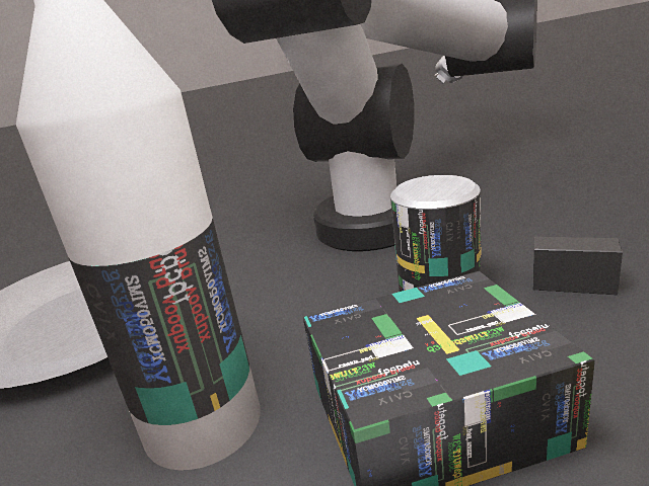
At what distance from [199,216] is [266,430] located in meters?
0.165

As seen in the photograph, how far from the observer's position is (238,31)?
43.5 cm

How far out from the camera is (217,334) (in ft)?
0.999

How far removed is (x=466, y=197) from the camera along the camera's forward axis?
1.318ft

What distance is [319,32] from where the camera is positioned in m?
0.439

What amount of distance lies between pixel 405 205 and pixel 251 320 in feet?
0.616

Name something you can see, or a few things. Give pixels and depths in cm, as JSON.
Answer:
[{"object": "box", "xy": [447, 385], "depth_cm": 27.2}, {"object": "can", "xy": [436, 229], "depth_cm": 40.5}]

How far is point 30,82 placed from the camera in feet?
0.773

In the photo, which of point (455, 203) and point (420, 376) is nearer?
point (420, 376)

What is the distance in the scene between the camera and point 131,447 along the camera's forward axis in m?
0.350

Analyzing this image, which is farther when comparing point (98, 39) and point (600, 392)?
point (600, 392)

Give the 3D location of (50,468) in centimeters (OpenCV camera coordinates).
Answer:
(-19.4, 16.0, 34.1)

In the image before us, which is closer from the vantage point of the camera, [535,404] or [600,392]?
[535,404]

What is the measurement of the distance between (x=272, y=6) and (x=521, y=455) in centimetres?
36.9

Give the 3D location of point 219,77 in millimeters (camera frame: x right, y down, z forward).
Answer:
(-588, -927, 2741)

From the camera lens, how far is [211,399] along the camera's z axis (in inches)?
12.23

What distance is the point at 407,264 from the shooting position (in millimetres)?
435

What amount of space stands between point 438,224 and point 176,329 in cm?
22.3
